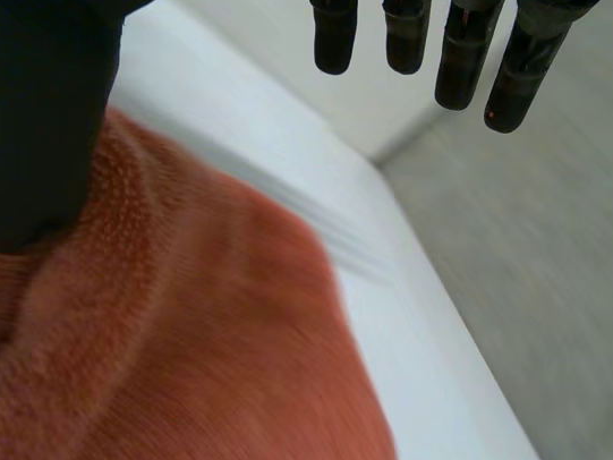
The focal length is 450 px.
depth of the surface at (519, 360):
62.8 centimeters
depth at the surface at (356, 279):
47.0 centimeters
distance from the surface at (196, 131) to the surface at (414, 158):
58.2 centimeters
